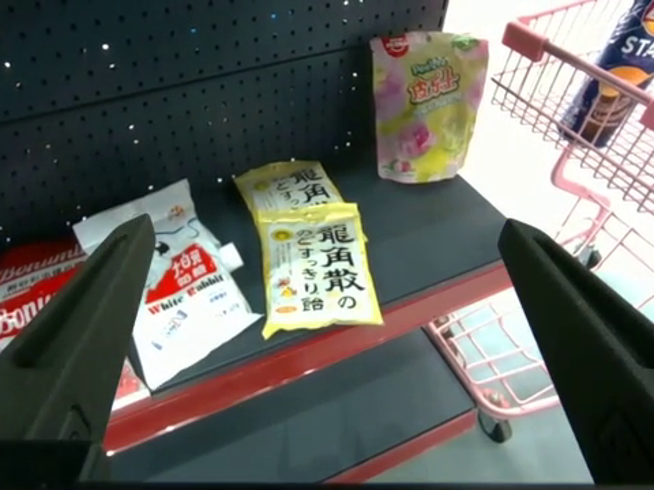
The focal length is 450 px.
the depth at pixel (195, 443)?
76.4 centimetres.
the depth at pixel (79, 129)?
51.5 centimetres.
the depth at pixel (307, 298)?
49.7 centimetres.
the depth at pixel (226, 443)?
76.8 centimetres.
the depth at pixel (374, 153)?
72.4 centimetres.
